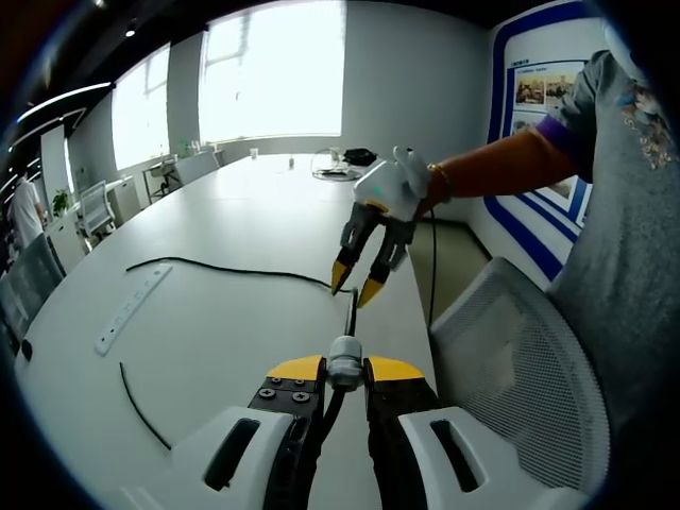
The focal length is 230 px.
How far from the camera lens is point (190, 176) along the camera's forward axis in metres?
1.196

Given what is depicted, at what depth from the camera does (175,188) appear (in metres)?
2.431

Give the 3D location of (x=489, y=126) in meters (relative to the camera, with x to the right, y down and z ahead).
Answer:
(1.404, -1.255, 1.568)

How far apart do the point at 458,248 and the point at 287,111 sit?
227.9 cm

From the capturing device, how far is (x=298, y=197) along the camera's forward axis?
83.2 centimetres

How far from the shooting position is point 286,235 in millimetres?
584

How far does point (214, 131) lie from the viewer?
2.164 metres

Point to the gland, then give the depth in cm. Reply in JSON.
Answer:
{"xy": [344, 359], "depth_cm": 11.4}

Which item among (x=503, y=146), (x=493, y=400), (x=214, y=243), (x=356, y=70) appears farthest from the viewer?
(x=356, y=70)

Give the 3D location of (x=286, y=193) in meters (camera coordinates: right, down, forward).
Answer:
(-0.234, -0.256, 0.871)

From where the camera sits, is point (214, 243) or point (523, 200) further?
point (523, 200)

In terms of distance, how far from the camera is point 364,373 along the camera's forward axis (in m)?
0.108

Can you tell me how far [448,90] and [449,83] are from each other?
87 millimetres

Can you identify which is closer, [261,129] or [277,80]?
[277,80]

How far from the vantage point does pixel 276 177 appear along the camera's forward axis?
1.085 meters

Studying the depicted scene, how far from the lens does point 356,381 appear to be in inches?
4.17

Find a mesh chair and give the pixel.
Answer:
[510,361]

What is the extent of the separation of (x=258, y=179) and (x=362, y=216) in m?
0.991

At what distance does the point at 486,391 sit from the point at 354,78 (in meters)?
2.402
